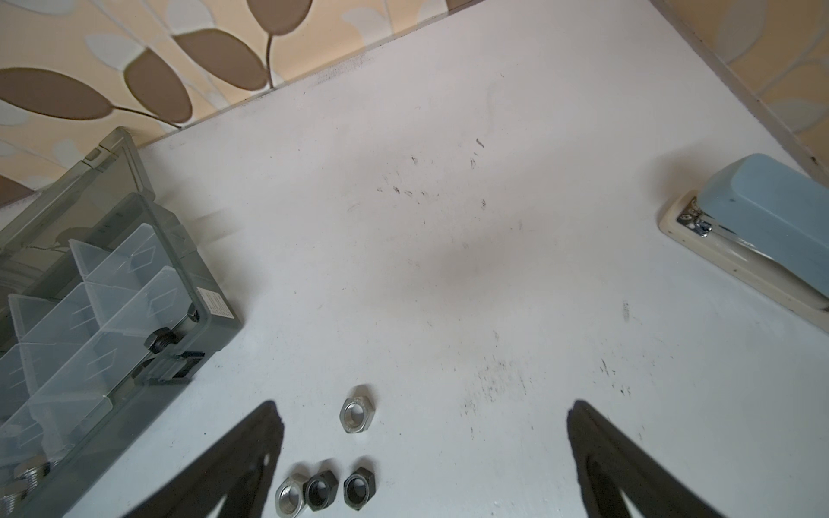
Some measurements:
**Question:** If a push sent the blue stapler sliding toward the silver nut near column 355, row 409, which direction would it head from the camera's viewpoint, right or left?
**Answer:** left

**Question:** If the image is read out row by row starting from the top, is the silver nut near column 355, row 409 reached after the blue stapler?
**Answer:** yes

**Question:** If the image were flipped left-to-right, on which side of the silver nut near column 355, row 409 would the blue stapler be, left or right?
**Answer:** left

